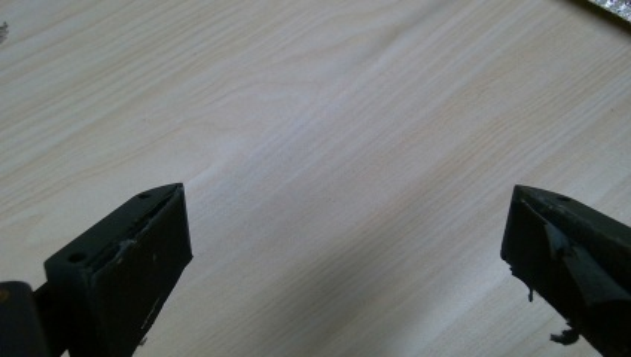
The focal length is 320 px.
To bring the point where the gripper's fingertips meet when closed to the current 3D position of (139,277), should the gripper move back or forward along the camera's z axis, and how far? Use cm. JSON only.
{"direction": "back", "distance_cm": 4.5}

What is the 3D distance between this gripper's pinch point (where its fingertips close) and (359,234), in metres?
0.043

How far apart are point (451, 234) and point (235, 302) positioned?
4.05 inches

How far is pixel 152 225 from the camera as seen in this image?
0.237 feet

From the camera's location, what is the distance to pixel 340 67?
0.176 m

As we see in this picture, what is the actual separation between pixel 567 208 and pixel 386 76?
0.120 meters

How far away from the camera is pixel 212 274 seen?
0.149 m

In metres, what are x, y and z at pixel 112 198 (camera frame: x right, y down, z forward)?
(-0.103, 0.010, 0.162)

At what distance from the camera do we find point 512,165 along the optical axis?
0.510ft

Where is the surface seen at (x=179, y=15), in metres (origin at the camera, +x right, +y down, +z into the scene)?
(-0.082, -0.098, 0.193)

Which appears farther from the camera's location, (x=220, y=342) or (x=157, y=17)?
(x=157, y=17)

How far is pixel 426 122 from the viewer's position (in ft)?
0.539

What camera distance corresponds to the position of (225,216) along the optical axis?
0.156 meters

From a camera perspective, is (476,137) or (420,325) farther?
(476,137)

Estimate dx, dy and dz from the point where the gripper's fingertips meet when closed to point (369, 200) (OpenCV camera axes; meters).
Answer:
(0.016, 0.003, 0.041)

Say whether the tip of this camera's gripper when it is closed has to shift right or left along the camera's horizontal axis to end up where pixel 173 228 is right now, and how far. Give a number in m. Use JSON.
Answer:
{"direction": "left", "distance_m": 0.045}

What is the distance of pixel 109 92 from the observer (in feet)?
0.591

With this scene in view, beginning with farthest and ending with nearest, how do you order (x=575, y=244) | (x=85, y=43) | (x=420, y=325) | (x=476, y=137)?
(x=85, y=43) → (x=476, y=137) → (x=420, y=325) → (x=575, y=244)

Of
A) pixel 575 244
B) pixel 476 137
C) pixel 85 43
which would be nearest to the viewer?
pixel 575 244

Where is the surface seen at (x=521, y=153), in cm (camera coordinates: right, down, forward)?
(10.1, -1.2, 15.7)

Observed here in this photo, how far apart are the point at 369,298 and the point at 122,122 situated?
156 millimetres

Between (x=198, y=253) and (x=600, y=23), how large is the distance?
0.244 m

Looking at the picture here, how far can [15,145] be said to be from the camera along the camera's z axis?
0.174 meters

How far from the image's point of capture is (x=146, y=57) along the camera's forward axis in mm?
186

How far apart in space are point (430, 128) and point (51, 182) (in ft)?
0.648

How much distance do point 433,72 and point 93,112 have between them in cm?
18.7

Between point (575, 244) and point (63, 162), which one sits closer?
point (575, 244)
